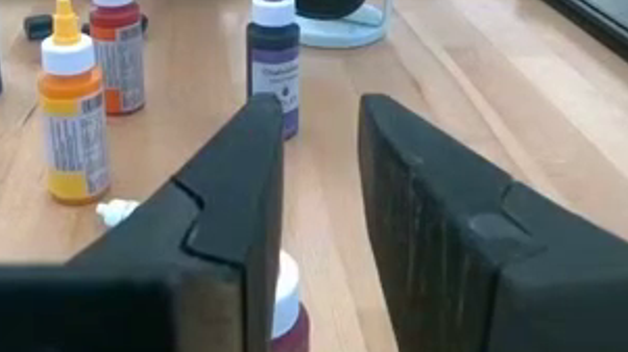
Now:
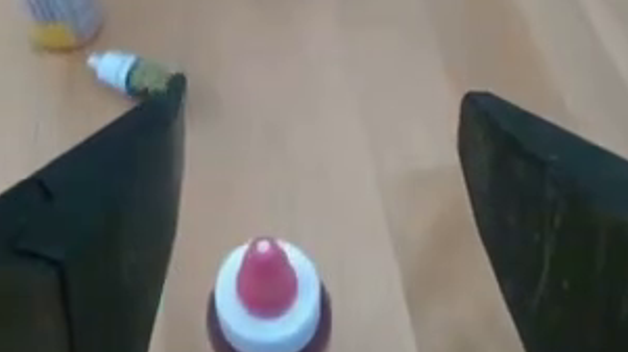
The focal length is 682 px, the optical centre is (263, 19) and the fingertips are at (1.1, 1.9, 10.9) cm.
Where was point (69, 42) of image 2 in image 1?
[81, 194]
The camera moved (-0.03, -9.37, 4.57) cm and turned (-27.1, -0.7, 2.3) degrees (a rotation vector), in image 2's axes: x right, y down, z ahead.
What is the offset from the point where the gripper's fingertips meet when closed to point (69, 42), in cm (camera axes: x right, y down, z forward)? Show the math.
In image 1: (81, 194)
Lens distortion: small
Without the rotation = (81, 194) rotated by (27.1, 0.7, -2.3) degrees = (92, -128)
Parallax in y = -128 - 42 = -170 px
Pixels from centre = -128 - 19 = -147 px
Depth = (focal length * move down - pixels from centre * move ahead) / parallax = (682 * (-9.37) - (-147) * 4.57) / (-170) = (-6390.34 - (-671.79)) / (-170) = -5718.55 / (-170) = 33.6 cm
Right of the camera = (x - centre x) * depth / focal length = (69 - 263) * 33.6 / 682 = -9.6 cm
Down from the camera = (y - centre y) * depth / focal length = (42 - 19) * 33.6 / 682 = 1.1 cm
Offset = (right, down, depth) - fingertips = (-9.6, 1.1, 33.6) - (1.1, 1.9, 10.9) = (-10.7, -0.8, 22.7) cm
Is that point where the fingertips would close? no
